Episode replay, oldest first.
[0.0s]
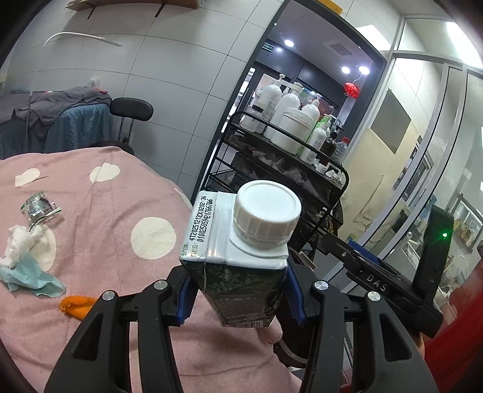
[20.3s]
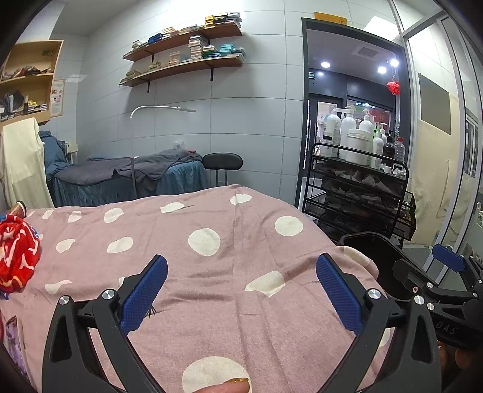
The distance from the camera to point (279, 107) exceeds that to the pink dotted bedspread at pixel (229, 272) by 36 inches.
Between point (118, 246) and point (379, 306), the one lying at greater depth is point (118, 246).
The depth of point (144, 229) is 16 inches.
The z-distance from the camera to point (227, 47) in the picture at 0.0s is 34 inches.
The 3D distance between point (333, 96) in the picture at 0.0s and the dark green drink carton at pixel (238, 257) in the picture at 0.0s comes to 204 inches.
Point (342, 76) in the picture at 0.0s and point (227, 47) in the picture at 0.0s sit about 149 inches from each other.
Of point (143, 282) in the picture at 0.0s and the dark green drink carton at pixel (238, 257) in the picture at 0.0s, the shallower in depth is the dark green drink carton at pixel (238, 257) in the picture at 0.0s.
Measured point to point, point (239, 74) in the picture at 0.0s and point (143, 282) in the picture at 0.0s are 48 inches apart.
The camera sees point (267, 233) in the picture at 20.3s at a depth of 16 inches.
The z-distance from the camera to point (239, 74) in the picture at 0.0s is 38 inches.
